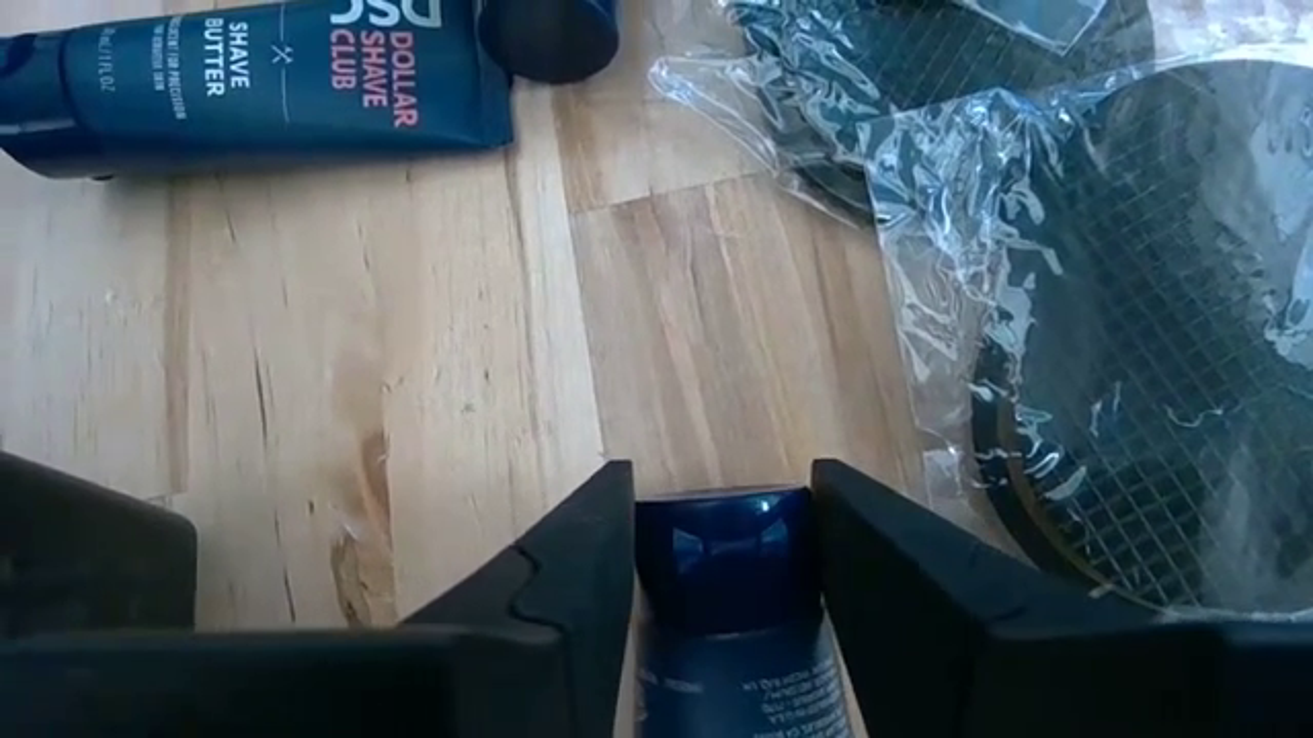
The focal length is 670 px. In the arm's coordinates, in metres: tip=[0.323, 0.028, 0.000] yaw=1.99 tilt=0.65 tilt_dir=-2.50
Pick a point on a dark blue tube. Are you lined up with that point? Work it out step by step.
Dark blue tube: pixel (723, 597)
Going straight down, the gripper lands at: (735, 481)
Gap right in the picture ≈ 0.000 m
Gap up in the picture ≈ -0.017 m
Picture right, in the arm's axes = (cos(yaw), sin(yaw)) = (cos(1.99), sin(1.99)) = (-0.407, 0.913)
Picture up, in the arm's axes = (-sin(yaw), cos(yaw)) = (-0.913, -0.407)
Move = gap right × picture right + gap up × picture up = 0.000 × (-0.407, 0.913) + (-0.017) × (-0.913, -0.407) = (0.016, 0.007) m
New position = tip + move = (0.323, 0.028) + (0.016, 0.007) = (0.339, 0.035) m
Distance to move = √(0.016² + 0.007²) = 0.017 m
Lined up (within 0.02 m)? 0.017 < 0.02, so yes
